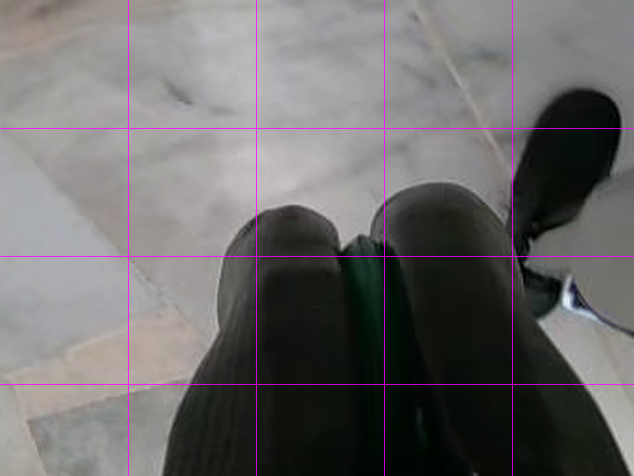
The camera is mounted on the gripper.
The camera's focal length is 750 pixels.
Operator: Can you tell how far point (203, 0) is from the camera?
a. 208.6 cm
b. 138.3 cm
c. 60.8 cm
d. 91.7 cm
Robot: c.
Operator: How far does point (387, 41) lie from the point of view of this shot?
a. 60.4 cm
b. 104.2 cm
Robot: a.
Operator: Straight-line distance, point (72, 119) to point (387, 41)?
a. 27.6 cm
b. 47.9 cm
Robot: a.
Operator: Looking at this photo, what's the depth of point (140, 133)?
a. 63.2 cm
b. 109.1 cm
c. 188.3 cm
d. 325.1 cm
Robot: a.
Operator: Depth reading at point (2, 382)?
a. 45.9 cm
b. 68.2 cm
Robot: b.
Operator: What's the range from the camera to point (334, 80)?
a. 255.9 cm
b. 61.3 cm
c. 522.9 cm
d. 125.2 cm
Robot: b.
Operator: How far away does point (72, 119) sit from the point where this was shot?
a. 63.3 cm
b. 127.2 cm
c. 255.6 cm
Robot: a.
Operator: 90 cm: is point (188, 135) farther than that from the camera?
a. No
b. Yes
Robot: a.
